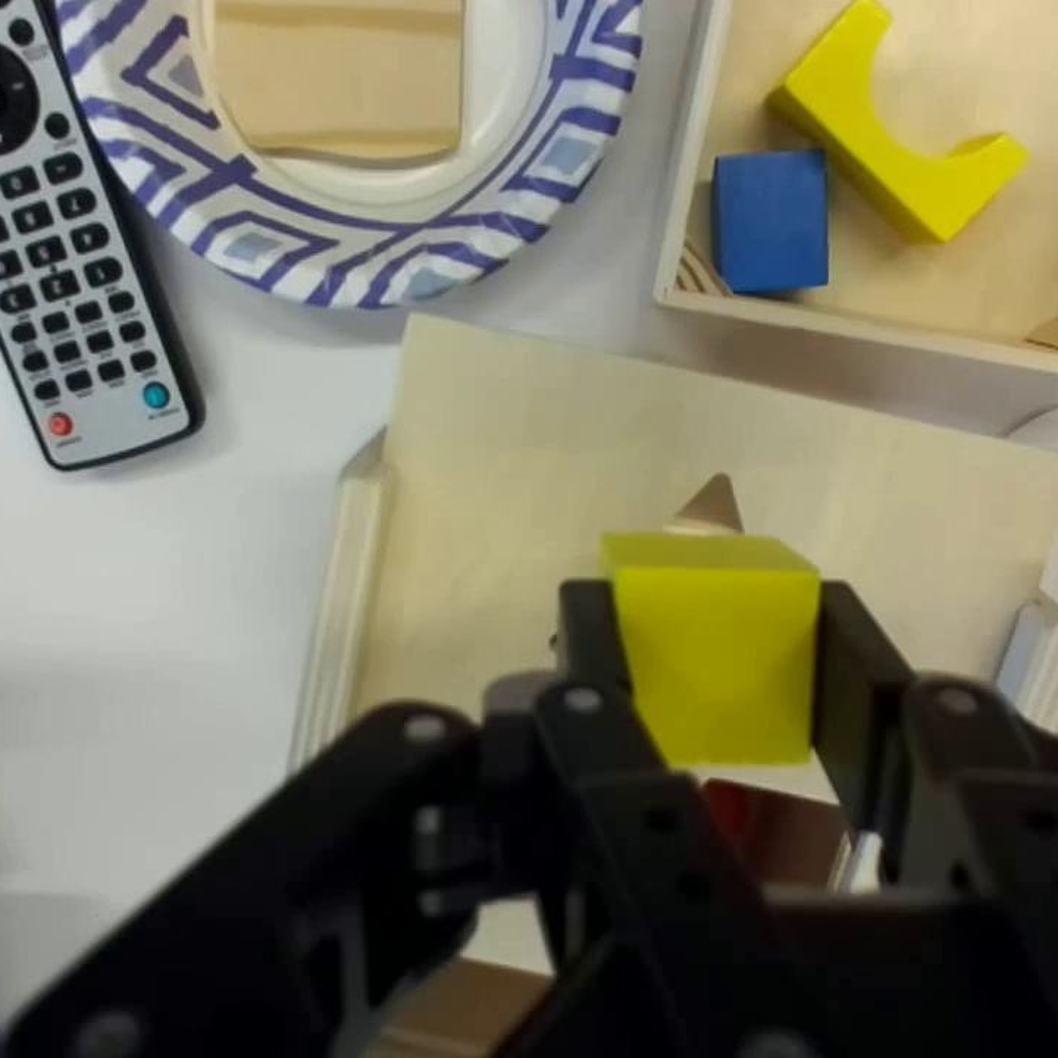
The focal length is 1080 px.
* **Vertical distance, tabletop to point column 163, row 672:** 0.0 inches
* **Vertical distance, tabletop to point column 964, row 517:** 5.0 inches
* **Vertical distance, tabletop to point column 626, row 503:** 5.1 inches
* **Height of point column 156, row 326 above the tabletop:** 0.8 inches
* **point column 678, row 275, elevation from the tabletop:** 2.2 inches
